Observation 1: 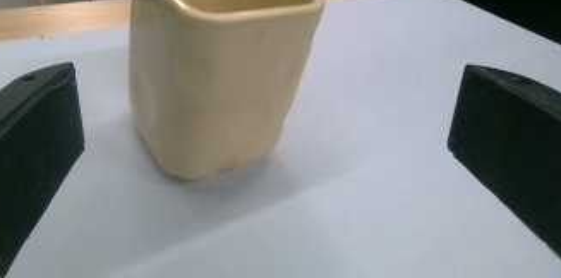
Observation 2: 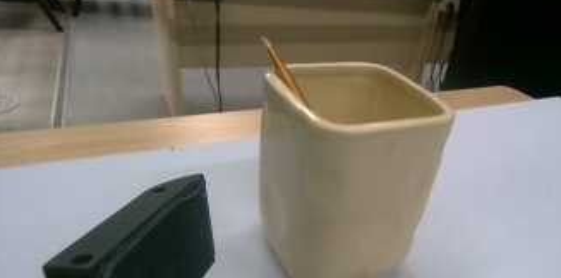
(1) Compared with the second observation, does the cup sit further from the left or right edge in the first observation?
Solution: Right.
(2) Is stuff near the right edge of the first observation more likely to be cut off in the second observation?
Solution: Yes.
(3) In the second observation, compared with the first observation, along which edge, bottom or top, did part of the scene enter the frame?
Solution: Top.
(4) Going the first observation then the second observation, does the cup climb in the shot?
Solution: No.
